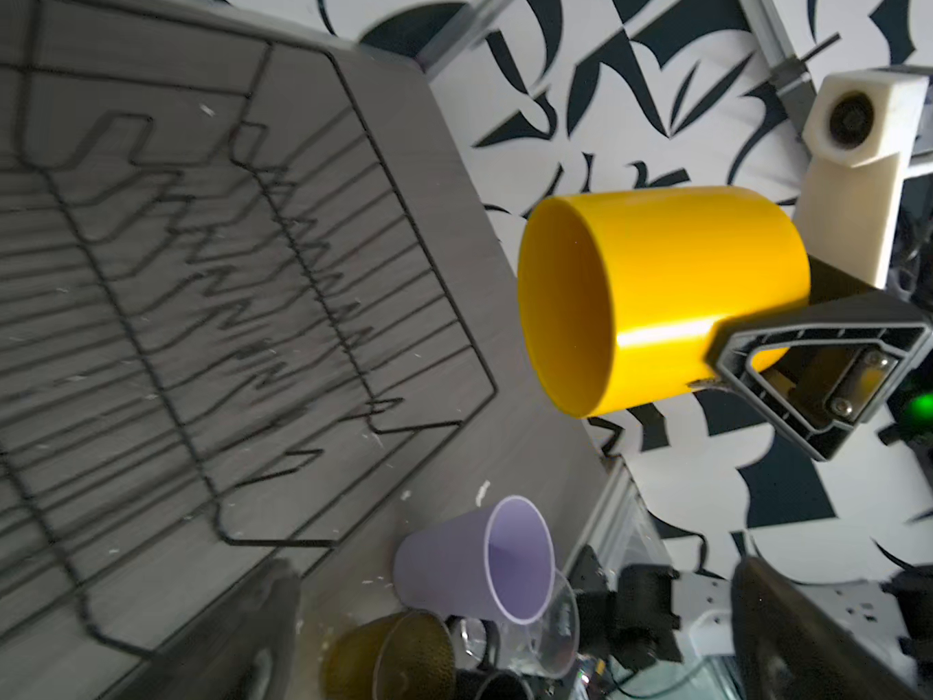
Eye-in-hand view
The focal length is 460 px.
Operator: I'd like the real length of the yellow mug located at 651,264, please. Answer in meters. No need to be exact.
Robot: 0.11 m
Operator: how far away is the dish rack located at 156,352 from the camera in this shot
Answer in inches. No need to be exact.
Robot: 13 in
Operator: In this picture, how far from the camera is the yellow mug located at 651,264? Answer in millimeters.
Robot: 151 mm
